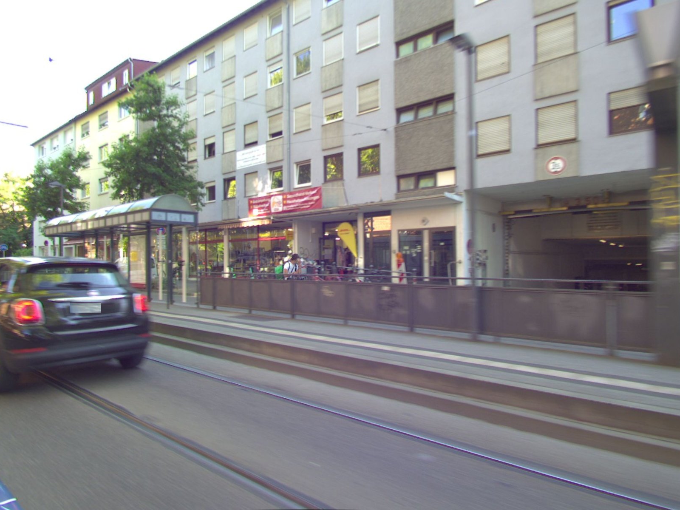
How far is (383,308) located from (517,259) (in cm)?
1594

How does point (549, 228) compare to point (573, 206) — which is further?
point (549, 228)

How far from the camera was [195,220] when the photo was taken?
11300 mm

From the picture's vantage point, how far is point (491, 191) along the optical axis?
54.7 ft

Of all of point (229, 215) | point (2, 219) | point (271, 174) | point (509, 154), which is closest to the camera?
point (509, 154)

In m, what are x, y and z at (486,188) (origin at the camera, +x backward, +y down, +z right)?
(-16.00, -2.38, 5.35)

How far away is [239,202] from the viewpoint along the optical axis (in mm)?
24203

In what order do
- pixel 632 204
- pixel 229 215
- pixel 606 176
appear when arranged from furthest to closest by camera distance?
pixel 229 215
pixel 632 204
pixel 606 176

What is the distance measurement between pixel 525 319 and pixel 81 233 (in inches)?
530

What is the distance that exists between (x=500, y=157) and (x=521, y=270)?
8559 mm

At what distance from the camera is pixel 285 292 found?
364 inches

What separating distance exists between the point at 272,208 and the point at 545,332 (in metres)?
16.1

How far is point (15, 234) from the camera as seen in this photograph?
200 ft

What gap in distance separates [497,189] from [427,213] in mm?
2653

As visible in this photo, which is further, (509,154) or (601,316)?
(509,154)

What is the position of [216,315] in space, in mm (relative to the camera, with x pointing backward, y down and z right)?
(-9610, 1364, -2872)

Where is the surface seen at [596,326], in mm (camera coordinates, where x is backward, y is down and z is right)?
(-5825, 905, 3340)

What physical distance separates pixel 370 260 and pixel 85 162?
27052 mm

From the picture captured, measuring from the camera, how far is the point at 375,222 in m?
19.7

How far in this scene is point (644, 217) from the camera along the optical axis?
22.8 meters

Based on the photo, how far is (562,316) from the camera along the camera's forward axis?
6.06 m

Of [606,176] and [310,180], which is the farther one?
[310,180]

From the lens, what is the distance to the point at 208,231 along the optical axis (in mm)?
26327
